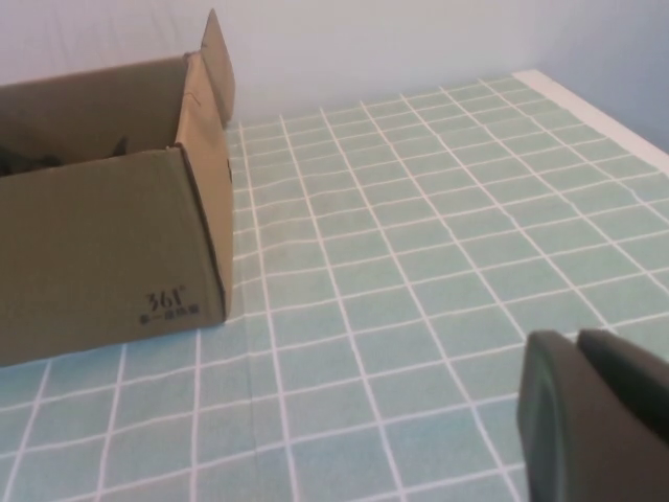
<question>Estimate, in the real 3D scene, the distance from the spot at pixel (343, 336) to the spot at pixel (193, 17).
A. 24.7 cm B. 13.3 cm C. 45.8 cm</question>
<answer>C</answer>
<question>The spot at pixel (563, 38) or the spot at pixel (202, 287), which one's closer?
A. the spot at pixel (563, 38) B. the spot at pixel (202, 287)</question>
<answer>B</answer>
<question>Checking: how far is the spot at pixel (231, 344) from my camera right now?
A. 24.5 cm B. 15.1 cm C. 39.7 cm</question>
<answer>C</answer>
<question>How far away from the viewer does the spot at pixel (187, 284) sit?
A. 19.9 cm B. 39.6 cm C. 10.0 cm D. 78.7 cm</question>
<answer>B</answer>
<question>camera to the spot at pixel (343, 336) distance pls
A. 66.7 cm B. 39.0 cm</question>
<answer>B</answer>
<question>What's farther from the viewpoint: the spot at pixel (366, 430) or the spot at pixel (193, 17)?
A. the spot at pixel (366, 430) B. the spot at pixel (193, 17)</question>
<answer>B</answer>
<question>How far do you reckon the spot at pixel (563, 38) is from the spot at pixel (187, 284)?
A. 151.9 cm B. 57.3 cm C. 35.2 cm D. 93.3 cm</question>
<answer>B</answer>
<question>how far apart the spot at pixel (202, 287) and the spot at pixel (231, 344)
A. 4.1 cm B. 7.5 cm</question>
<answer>A</answer>
